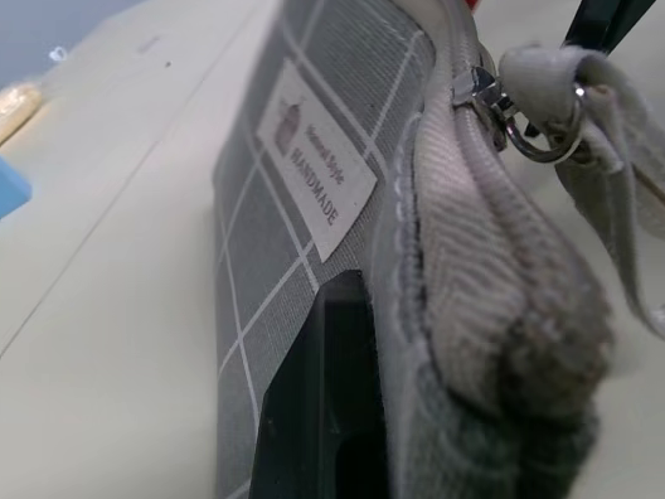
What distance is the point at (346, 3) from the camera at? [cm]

Roughly 12.9 centimeters

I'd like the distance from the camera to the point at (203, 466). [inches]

Roughly 5.7 inches

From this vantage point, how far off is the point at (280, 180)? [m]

Roughly 0.147 meters

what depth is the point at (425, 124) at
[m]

Roughly 0.075 meters

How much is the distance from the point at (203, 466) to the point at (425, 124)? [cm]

Roughly 12.1 centimeters

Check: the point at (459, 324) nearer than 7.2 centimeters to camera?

Yes

